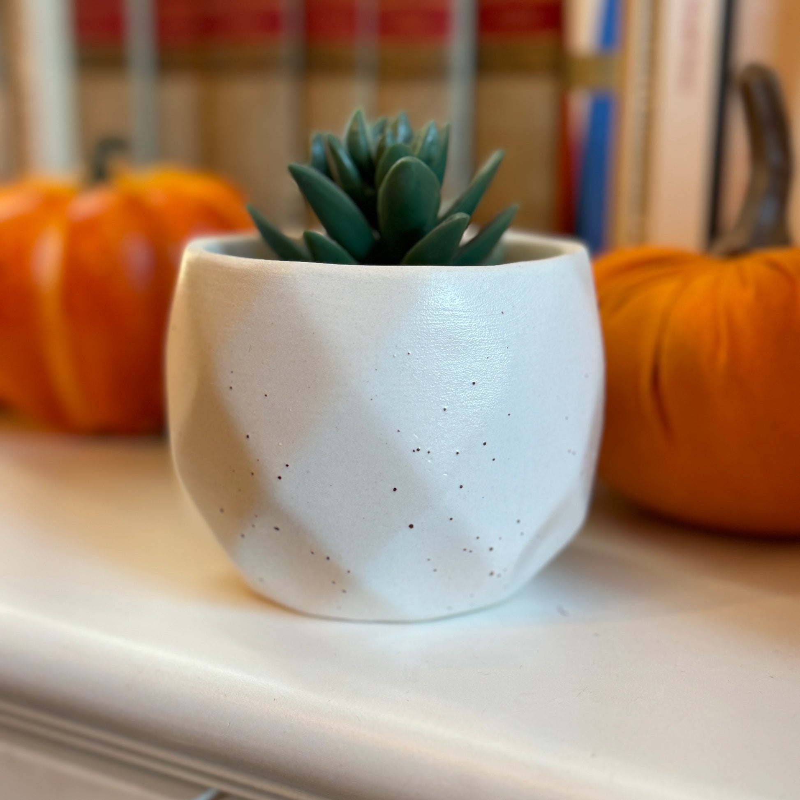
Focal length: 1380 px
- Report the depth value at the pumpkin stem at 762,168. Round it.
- Roughly 0.35 m
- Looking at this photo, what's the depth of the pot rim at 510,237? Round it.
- Roughly 0.33 m
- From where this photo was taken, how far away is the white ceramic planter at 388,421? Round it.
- Roughly 0.27 m
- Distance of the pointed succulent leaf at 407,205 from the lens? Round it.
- Roughly 0.28 m
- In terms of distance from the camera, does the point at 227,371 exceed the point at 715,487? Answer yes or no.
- No
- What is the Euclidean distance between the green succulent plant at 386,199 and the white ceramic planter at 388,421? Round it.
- Roughly 0.05 m
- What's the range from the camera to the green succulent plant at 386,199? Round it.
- Roughly 0.28 m
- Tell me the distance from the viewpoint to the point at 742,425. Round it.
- Roughly 0.31 m
